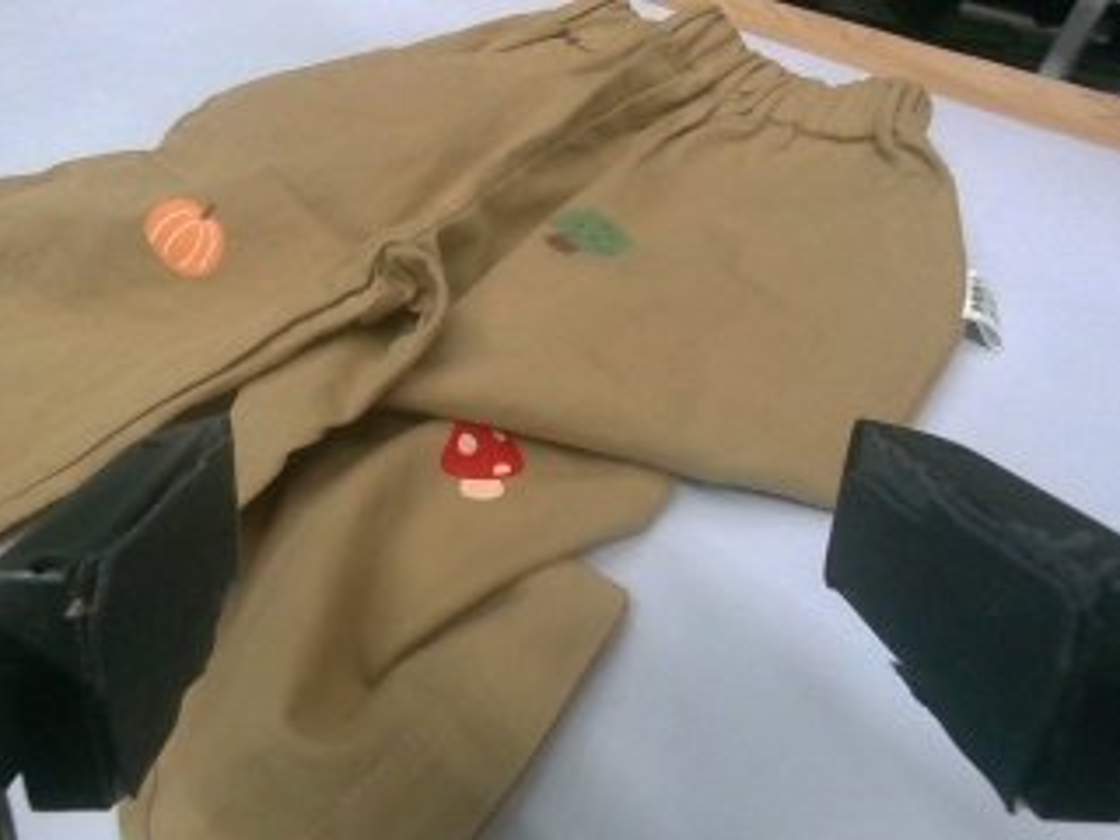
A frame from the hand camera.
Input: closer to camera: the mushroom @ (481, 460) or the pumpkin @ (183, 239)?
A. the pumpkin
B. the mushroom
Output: B.
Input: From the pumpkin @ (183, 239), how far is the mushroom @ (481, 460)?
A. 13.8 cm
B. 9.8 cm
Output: A.
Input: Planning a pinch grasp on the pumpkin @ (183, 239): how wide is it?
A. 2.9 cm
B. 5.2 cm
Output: A.
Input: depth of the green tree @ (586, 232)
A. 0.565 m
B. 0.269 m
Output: B.
